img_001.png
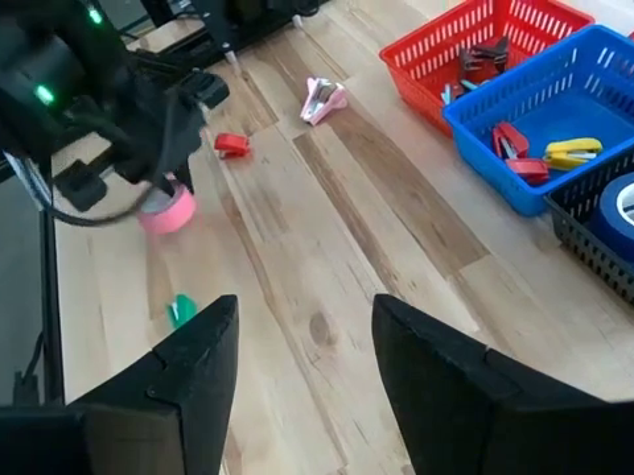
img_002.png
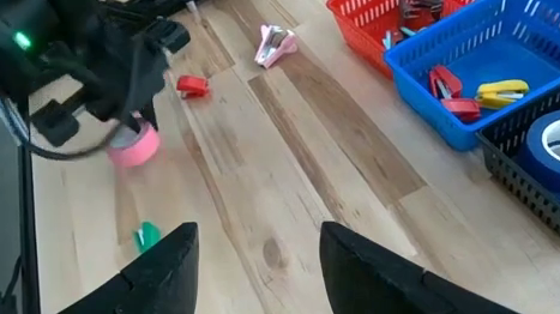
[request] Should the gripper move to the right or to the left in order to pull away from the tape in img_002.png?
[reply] Right.
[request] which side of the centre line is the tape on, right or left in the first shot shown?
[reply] Left.
